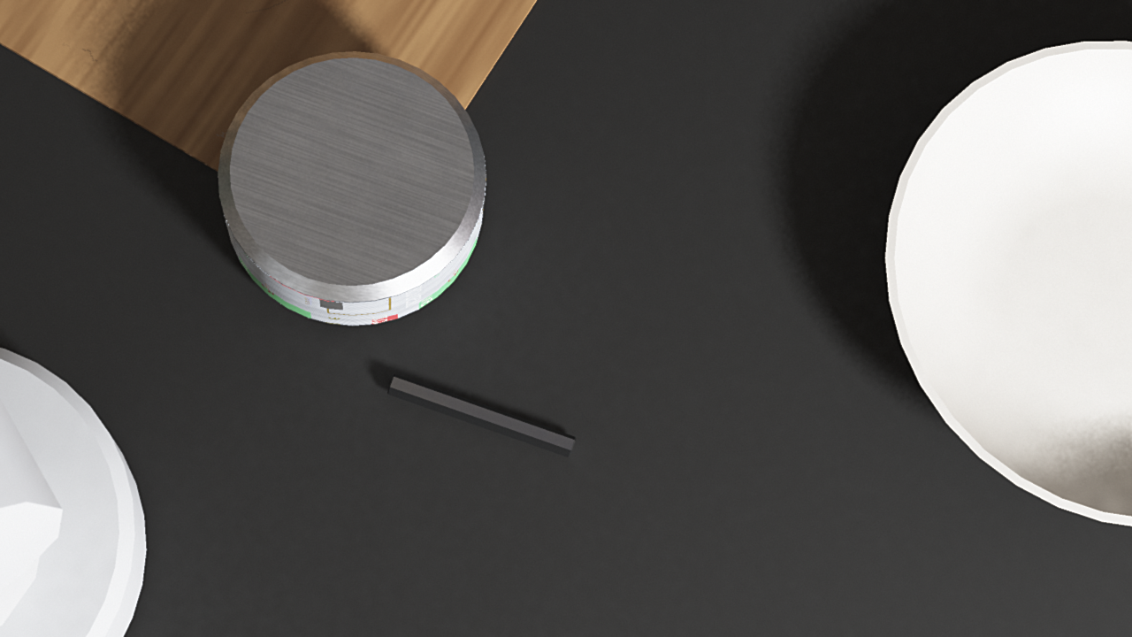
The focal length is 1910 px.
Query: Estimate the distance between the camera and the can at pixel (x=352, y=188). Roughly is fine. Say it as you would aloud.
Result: Sixty centimetres
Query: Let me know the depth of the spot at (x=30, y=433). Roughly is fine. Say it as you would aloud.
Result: Fifty-seven centimetres
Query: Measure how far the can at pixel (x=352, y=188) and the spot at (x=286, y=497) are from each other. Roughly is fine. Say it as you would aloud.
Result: Ten centimetres
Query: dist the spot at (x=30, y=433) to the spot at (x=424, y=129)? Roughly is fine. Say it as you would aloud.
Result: Fifteen centimetres
